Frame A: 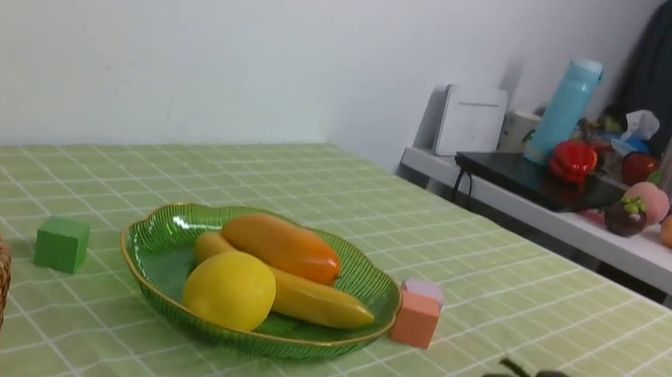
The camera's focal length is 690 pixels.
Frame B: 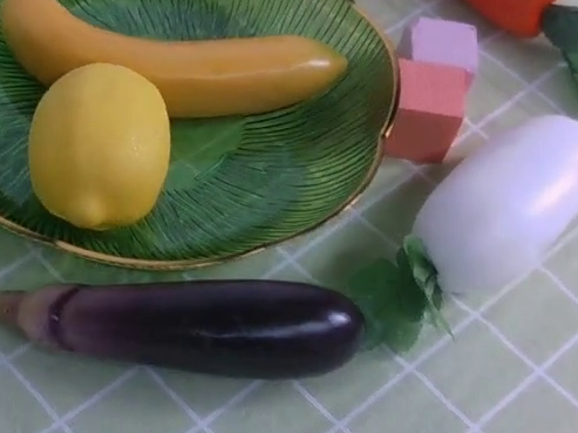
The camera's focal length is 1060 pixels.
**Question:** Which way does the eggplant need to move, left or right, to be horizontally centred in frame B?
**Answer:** Right

